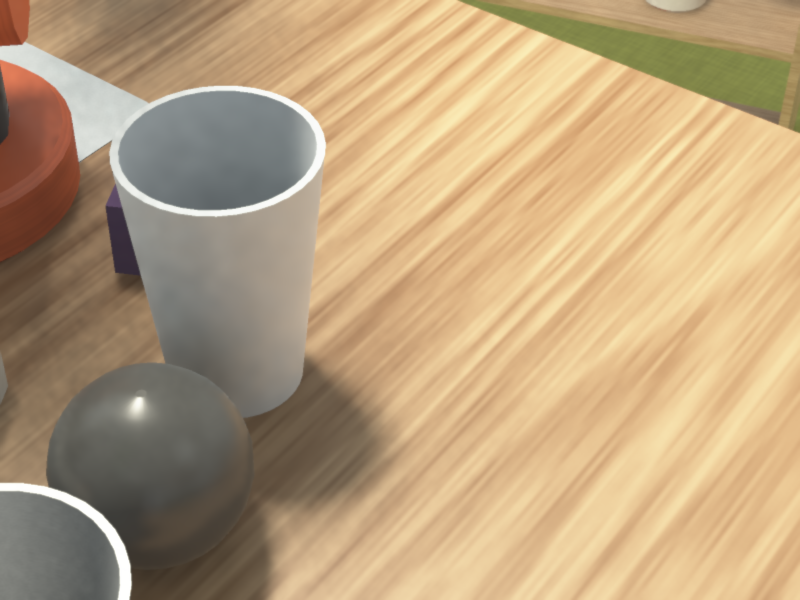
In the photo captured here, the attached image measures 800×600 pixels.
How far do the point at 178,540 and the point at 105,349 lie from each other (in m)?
0.141

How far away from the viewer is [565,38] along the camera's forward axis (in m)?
2.193

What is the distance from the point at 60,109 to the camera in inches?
28.41

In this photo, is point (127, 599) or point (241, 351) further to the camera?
point (241, 351)

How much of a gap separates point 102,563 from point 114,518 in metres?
0.034

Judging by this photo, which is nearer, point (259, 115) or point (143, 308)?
point (259, 115)

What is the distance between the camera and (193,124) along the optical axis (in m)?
0.607

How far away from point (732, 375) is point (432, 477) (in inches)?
5.29

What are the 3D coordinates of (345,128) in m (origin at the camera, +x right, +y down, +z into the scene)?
(-0.026, -0.082, 0.773)

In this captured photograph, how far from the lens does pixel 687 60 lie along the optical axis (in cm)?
215.7

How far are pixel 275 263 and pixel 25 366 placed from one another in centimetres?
13.8

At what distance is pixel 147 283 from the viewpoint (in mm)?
594

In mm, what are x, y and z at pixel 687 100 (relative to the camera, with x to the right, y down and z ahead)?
(142, -98, 793)

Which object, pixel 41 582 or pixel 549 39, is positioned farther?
pixel 549 39

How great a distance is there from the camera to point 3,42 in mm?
646

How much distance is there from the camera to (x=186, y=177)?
0.619m

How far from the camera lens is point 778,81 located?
6.963 ft
